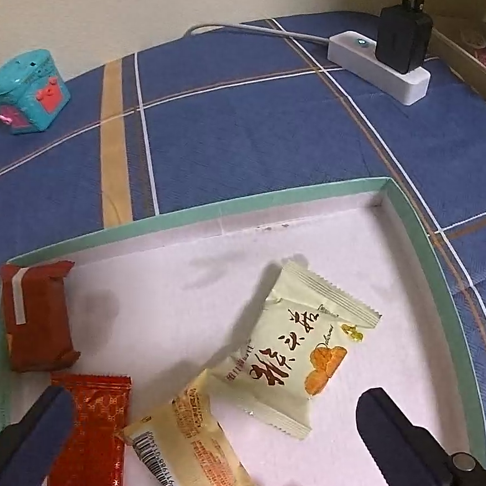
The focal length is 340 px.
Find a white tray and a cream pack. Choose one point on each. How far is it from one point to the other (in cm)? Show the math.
White tray: pixel (417, 231), depth ~ 18.6 cm
Cream pack: pixel (295, 347), depth ~ 17.6 cm
Gap across the image ~ 10.9 cm
Depth gap = 18.6 - 17.6 = 1.0 cm
Total distance = sqrt(gap across the image**2 + depth gap**2) = sqrt(10.9**2 + 1.0**2) = 10.9 cm
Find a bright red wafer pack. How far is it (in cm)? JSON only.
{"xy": [90, 464], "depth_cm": 17.8}
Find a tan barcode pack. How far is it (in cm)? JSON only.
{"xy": [212, 475], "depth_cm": 14.5}
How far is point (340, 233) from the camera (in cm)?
22.1
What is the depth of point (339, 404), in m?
0.18
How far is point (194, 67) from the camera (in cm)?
33.5
